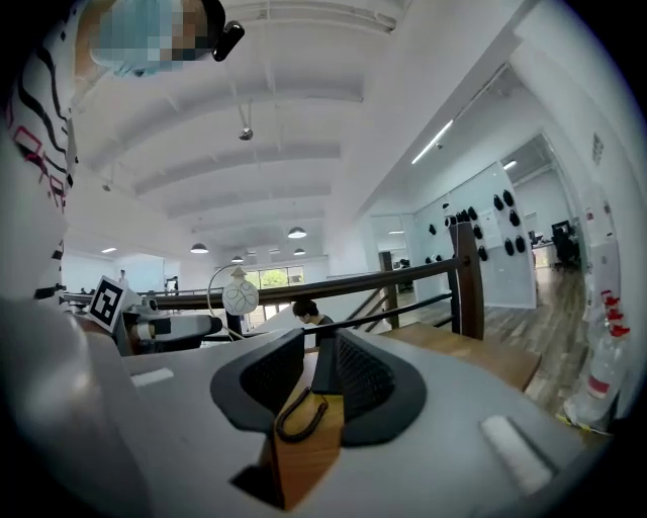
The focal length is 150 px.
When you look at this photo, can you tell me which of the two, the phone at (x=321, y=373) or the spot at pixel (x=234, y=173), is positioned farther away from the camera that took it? the spot at pixel (x=234, y=173)
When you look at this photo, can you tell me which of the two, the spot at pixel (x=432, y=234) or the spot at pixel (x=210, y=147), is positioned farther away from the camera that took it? the spot at pixel (x=432, y=234)
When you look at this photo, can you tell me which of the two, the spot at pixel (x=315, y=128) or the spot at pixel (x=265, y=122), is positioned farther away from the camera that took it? the spot at pixel (x=315, y=128)
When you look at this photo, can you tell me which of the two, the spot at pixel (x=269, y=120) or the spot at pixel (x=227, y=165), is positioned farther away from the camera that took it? the spot at pixel (x=227, y=165)
